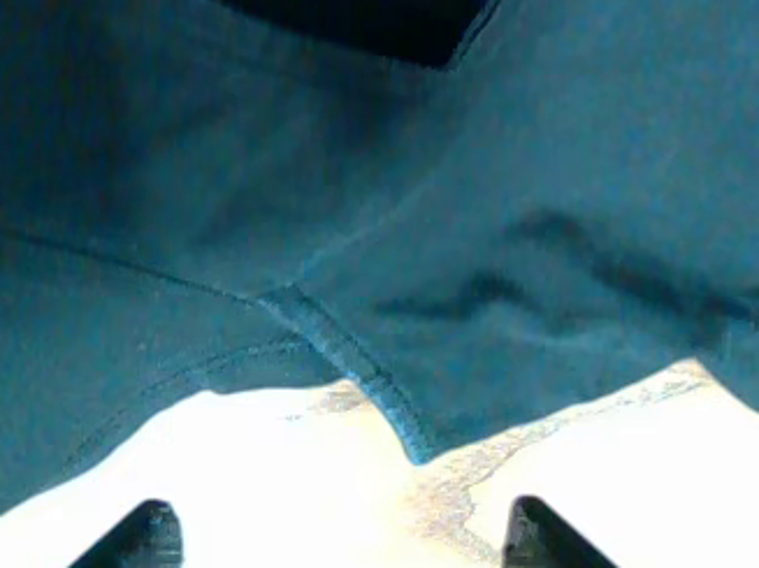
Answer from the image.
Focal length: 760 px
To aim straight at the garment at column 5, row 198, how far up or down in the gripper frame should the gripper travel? About 0.9in up.
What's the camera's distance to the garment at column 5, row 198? 5.5in from the camera.
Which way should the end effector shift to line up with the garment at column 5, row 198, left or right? left
